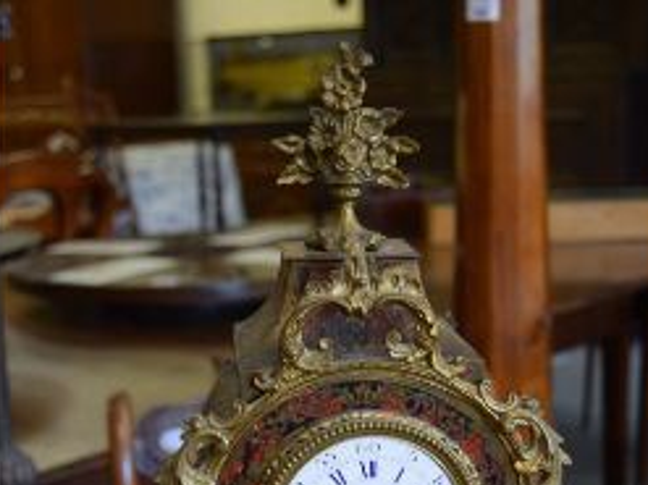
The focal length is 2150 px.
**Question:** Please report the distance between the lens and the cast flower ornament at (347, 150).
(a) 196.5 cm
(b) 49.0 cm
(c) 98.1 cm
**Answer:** (c)

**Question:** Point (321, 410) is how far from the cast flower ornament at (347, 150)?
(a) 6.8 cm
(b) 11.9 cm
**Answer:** (b)

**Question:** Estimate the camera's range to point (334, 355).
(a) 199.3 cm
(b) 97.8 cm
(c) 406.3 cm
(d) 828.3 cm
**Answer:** (b)

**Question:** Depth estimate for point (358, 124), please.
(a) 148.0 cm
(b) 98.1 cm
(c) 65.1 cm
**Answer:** (b)

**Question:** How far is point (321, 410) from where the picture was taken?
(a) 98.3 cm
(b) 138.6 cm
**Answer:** (a)

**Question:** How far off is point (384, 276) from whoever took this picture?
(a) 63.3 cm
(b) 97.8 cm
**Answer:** (b)

